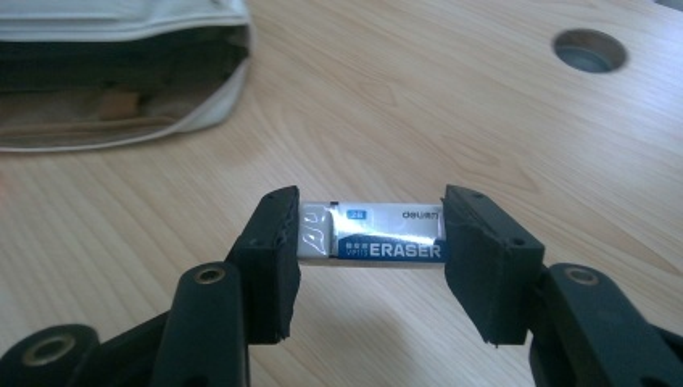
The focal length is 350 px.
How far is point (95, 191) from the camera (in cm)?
20.6
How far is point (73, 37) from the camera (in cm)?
18.0
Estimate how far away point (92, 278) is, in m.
0.179
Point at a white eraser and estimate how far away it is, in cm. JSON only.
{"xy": [374, 237], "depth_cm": 8.9}
